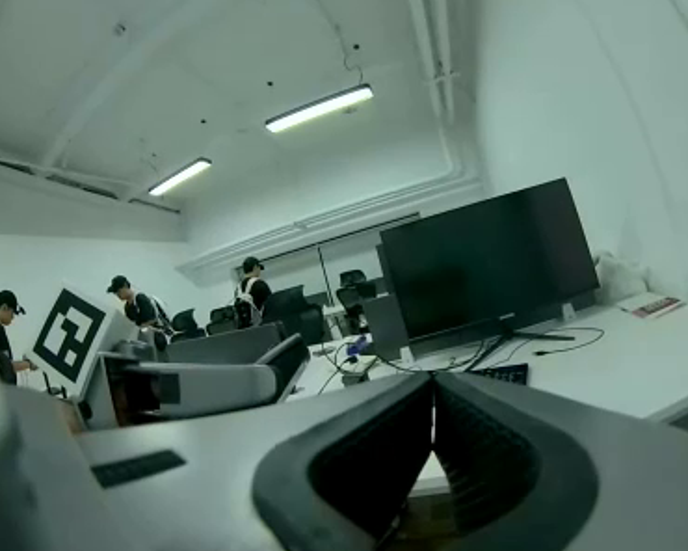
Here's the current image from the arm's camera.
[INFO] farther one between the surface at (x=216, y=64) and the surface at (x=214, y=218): The surface at (x=214, y=218)
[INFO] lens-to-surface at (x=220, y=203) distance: 14 feet
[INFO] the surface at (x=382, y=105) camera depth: 10 feet
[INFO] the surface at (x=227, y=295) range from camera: 15 feet
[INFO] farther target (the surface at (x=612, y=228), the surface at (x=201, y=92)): The surface at (x=201, y=92)
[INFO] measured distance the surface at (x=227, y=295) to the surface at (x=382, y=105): 12 feet
